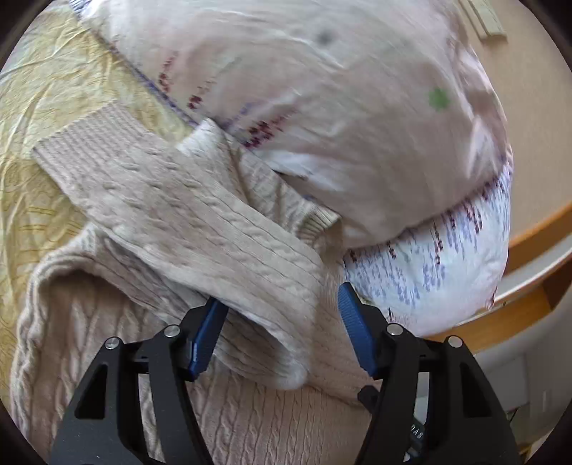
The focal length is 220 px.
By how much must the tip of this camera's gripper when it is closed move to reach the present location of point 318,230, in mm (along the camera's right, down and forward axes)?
(37, -38, 105)

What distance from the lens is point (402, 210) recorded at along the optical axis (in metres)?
0.231

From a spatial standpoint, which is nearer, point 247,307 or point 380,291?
point 247,307

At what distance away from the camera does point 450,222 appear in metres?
0.285

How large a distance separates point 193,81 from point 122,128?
64 millimetres

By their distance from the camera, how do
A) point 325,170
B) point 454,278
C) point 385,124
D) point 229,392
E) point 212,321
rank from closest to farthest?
point 212,321, point 229,392, point 385,124, point 325,170, point 454,278

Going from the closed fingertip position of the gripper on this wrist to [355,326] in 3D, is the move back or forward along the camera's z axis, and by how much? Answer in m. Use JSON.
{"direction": "back", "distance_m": 0.040}

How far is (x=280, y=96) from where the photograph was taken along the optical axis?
0.136 meters

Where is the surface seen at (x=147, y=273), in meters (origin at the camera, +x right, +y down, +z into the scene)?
(-0.068, 0.020, 0.092)

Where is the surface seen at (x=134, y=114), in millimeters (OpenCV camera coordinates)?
(-119, -94, 125)

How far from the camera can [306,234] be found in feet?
0.784

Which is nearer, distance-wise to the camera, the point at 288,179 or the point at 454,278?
the point at 288,179

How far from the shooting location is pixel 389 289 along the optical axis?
0.353 meters

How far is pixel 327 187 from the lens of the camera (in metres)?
0.197

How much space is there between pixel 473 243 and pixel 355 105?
33.7cm

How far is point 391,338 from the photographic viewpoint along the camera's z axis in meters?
0.068

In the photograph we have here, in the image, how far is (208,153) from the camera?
153mm

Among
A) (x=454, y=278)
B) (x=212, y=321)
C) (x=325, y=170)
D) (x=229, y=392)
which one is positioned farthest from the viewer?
(x=454, y=278)

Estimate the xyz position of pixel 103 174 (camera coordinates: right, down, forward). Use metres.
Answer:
(-0.099, -0.032, 0.086)

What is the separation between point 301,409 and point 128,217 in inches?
8.19

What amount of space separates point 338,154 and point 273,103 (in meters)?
0.066

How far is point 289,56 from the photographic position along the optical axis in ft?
0.364

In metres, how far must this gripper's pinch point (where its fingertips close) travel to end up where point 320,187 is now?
0.108

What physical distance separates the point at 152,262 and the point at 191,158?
8.8cm

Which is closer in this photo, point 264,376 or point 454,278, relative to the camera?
point 264,376

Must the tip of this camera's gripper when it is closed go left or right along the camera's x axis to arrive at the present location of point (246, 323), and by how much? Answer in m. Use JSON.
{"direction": "left", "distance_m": 0.022}

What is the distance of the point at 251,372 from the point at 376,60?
0.225m
